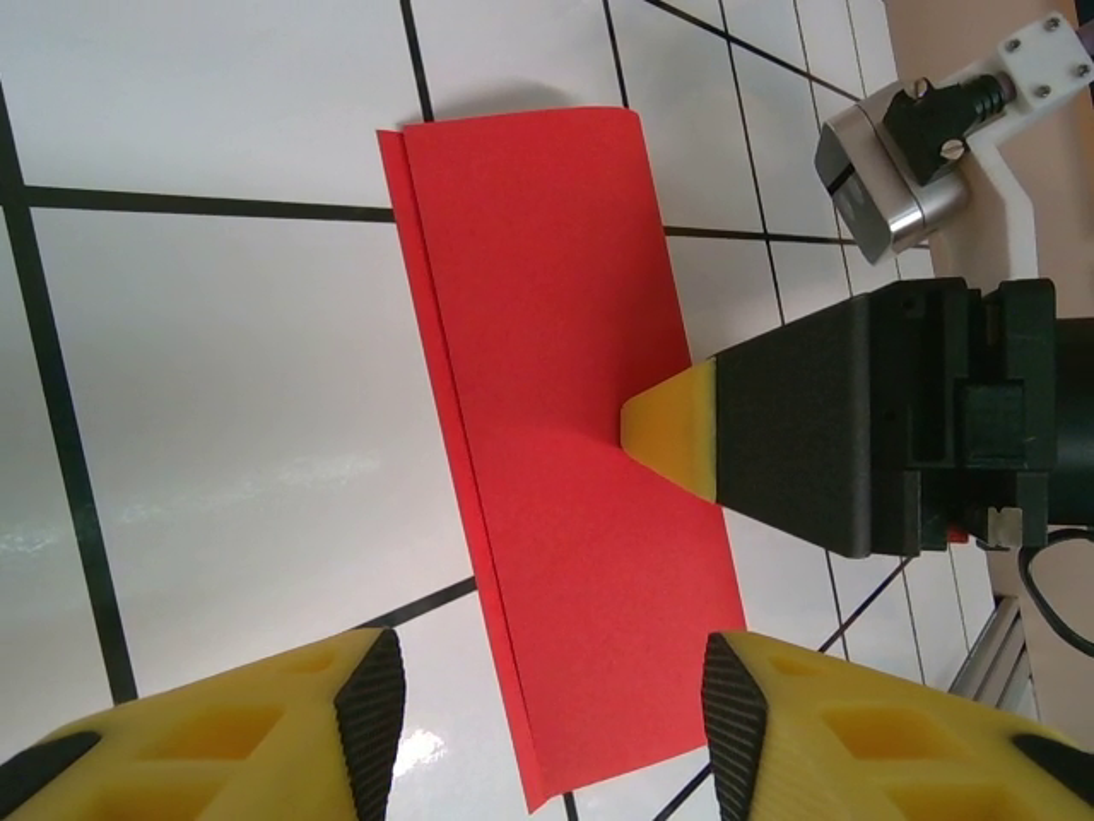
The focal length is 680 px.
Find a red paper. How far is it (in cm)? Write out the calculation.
Location: (530, 221)
Edges: (506, 115), (645, 765)
Apparent size = sqrt((645 - 506)**2 + (765 - 115)**2) = 665 px
Real size ~ 20.0 cm
Depth = focal length * real size / apparent size = 680 * 20.0 / 665 = 20.5 cm
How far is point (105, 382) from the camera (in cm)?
12.7
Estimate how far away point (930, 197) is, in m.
0.187
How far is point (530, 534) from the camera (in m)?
0.194
